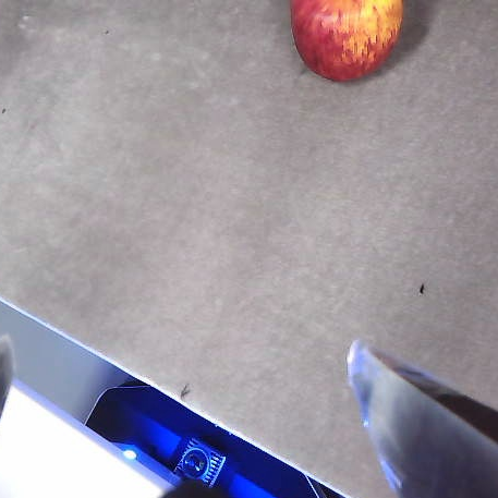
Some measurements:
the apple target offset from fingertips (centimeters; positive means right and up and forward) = +10.2, +9.1, +22.2
